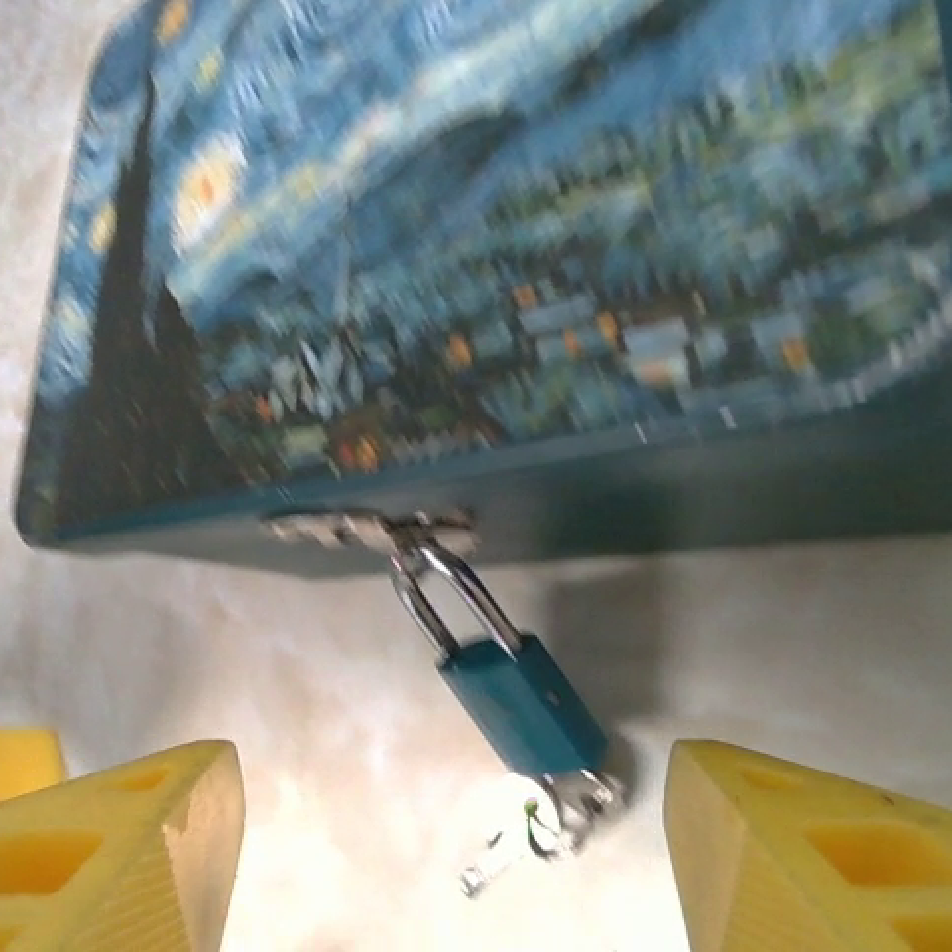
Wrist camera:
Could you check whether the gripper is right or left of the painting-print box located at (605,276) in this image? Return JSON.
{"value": "left"}
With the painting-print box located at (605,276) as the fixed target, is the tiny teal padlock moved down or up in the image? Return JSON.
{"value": "up"}
